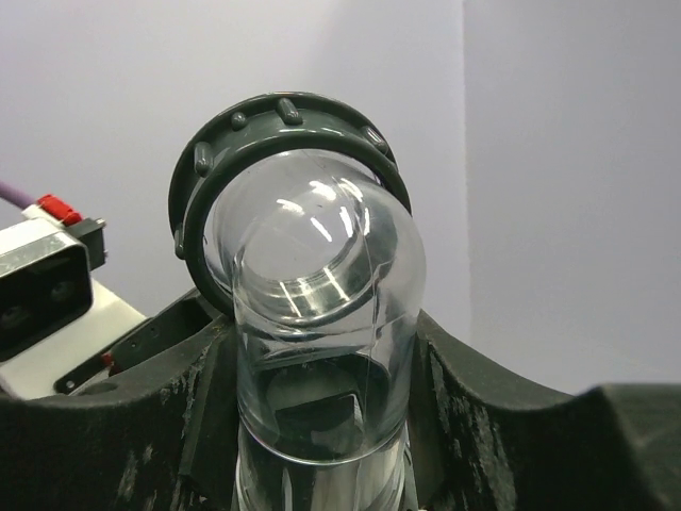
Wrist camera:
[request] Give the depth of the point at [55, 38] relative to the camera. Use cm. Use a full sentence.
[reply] Relative to the camera, the point at [55, 38] sits at a depth of 53.7 centimetres.
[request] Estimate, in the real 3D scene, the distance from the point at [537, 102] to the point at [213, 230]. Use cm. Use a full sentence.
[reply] Measured point to point, the point at [537, 102] and the point at [213, 230] are 75.0 centimetres apart.
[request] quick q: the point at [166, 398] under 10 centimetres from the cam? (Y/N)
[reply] Y.
